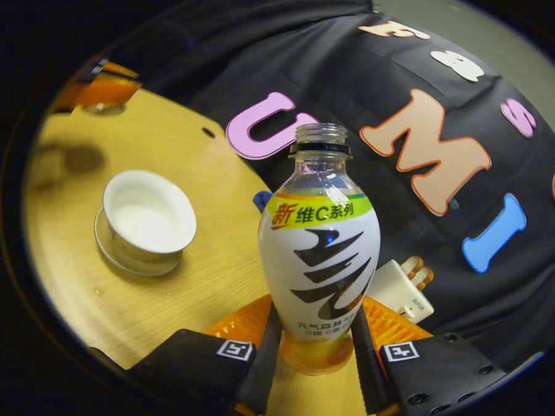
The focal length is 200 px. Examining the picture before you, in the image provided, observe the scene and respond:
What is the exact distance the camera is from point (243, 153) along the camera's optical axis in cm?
70.7

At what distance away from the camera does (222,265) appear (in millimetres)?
277

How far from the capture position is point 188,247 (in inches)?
10.03

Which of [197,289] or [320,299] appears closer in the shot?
[320,299]

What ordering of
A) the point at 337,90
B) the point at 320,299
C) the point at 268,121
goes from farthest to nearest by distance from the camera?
1. the point at 268,121
2. the point at 337,90
3. the point at 320,299

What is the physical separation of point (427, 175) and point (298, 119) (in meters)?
0.515

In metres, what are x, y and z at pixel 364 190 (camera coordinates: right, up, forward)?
(0.274, 0.066, 0.582)

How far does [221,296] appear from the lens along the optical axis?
228 millimetres

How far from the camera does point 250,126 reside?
731mm

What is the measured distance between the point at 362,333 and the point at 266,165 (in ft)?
2.337

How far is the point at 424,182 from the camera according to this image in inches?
18.70

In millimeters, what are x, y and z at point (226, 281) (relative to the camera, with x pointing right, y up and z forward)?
(-77, -115, 255)

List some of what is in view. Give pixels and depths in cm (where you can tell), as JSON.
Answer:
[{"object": "toaster", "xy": [401, 287], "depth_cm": 30.5}, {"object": "teacup", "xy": [148, 221]}, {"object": "uncapped bottle", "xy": [320, 255], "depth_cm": 7.4}]

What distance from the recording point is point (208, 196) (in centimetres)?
39.2

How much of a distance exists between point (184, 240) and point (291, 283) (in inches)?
5.54

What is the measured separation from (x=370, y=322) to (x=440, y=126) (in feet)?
2.220

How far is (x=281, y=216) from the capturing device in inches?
3.24

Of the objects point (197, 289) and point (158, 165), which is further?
point (158, 165)
